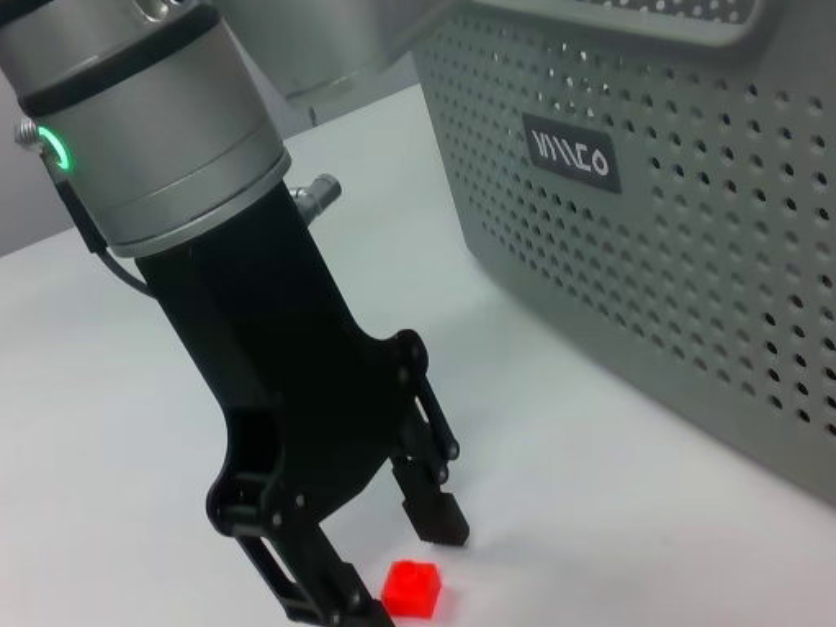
The dark label stays where it is. Does the small red block at x=413, y=585 need to be moved left or right to reach it?
right
When the dark label is moved to the small red block at x=413, y=585, is the motion up or down in the image?
down
Quick one: the small red block at x=413, y=585 narrower than 2 inches? Yes or no?
yes
